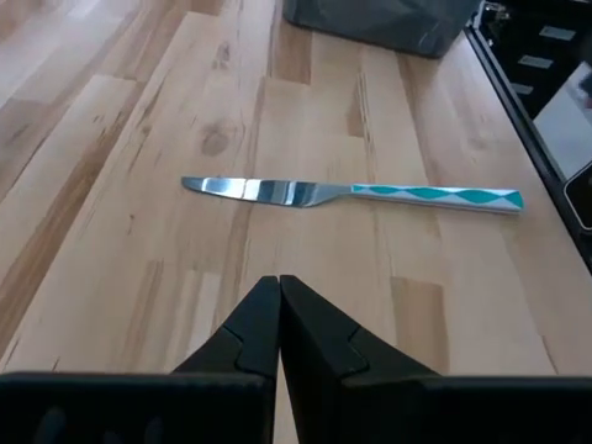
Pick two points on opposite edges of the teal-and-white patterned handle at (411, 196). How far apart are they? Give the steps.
Actual span ≈ 11.8 cm
Opposite edges: (351, 194), (521, 201)
Span in the image = √((521 − 351)² + (201 − 194)²) = 170 px
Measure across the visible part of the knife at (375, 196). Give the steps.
Actual span ≈ 22.6 cm
Opposite edges: (188, 189), (523, 203)
Span in the image = √((523 − 188)² + (203 − 189)²) = 335 px
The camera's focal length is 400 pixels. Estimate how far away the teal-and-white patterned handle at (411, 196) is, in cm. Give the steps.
Depth = focal length × actual span ÷ span in the image = 400 × 11.8 ÷ 170 = 27.8 cm
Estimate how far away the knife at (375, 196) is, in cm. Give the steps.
Depth = focal length × actual span ÷ span in the image = 400 × 22.6 ÷ 335 = 27.0 cm
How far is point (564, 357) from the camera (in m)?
0.21
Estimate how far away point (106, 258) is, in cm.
21.3
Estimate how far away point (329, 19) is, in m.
0.41
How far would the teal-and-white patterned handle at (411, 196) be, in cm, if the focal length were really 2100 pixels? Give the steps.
Depth = focal length × actual span ÷ span in the image = 2100 × 11.8 ÷ 170 = 145.8 cm
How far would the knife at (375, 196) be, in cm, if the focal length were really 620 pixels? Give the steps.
Depth = focal length × actual span ÷ span in the image = 620 × 22.6 ÷ 335 = 41.8 cm
